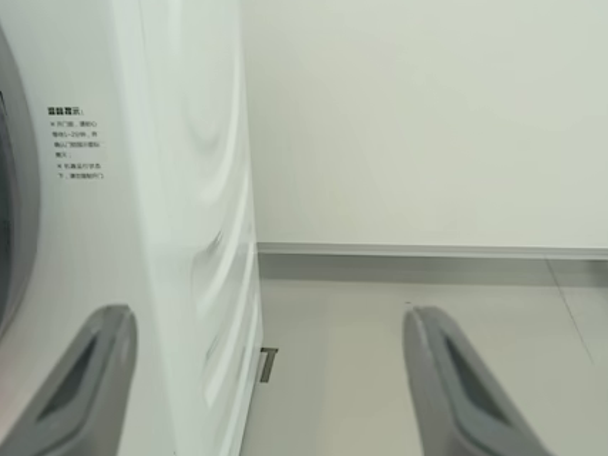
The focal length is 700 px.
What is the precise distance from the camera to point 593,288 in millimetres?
1116

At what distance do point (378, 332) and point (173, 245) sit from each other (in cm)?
58.7

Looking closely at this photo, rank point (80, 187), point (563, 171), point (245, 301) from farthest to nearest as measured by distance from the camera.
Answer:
point (563, 171) → point (245, 301) → point (80, 187)

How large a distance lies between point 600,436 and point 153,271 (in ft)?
1.937

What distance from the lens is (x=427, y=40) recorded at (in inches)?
37.19

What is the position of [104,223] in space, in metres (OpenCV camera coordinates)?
(-0.125, -0.003, 0.429)

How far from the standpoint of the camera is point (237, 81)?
78.4cm

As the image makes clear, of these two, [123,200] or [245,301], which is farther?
[245,301]

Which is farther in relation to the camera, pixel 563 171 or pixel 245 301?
pixel 563 171

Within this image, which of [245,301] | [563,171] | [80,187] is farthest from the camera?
[563,171]

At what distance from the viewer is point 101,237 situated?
1.422 feet

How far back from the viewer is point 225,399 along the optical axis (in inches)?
26.25

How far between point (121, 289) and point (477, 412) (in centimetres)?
38.3

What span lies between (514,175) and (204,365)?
59.7 centimetres

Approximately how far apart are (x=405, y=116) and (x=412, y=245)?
0.197 m

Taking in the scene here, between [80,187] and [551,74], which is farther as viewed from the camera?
[551,74]

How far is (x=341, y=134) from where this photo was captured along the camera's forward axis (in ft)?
3.311

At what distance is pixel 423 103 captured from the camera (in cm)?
97.9

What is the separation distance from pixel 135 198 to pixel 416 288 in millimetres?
780

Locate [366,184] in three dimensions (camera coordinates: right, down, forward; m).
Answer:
(0.086, -0.061, 1.036)

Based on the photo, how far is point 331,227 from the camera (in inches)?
42.21

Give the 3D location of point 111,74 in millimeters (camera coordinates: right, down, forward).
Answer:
(-109, -85, 397)

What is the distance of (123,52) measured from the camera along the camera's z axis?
0.396m
